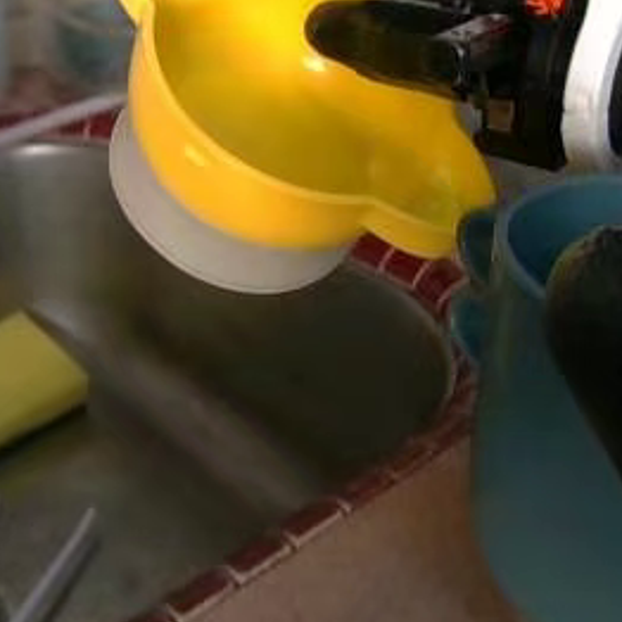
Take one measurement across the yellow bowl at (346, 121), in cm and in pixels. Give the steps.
Physical size ~ 11.4 cm
Edge pixels: (133, 54), (482, 164)
Size in the image = sqrt((482 - 133)**2 + (164 - 54)**2) = 366 px
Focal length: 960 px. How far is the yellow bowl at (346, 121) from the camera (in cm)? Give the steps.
Distance from the camera = focal length * physical size / size in the image = 960 * 11.4 / 366 = 29.9 cm
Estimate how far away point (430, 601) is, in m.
0.237
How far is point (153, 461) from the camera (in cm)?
50.2
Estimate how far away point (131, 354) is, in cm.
55.6
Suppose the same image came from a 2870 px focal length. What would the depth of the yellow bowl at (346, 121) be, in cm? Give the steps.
Distance from the camera = focal length * physical size / size in the image = 2870 * 11.4 / 366 = 89.4 cm
